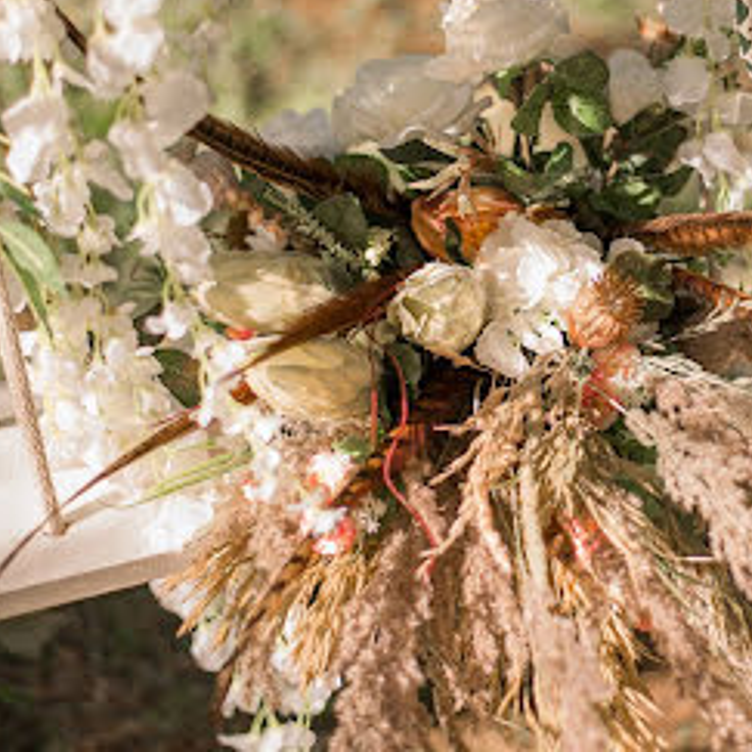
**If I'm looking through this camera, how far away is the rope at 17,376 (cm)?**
132 cm.

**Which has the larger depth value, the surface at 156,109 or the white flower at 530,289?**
The white flower at 530,289.

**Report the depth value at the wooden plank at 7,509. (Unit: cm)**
143 cm.

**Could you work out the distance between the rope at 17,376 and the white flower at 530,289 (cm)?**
29 cm.

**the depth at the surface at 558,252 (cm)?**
135 cm.

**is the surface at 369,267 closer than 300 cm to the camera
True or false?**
True.

